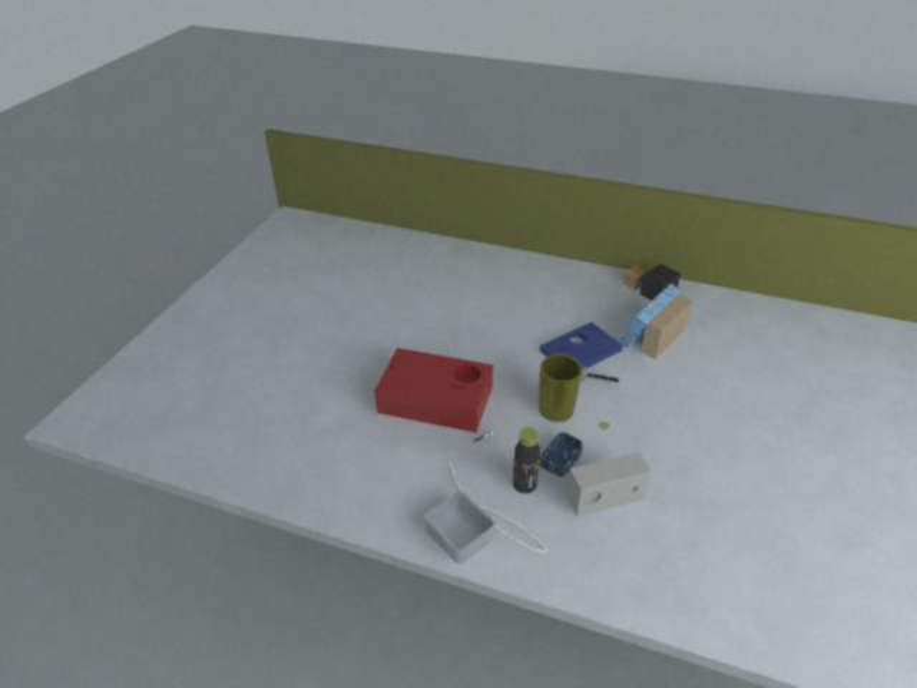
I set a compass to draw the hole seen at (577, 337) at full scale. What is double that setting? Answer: 3.7 cm.
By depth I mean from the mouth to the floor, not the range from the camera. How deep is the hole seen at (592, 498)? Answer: 0.7 cm.
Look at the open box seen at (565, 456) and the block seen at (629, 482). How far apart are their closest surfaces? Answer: 4.0 cm.
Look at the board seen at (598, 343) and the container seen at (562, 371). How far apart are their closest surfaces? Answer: 6.3 cm.
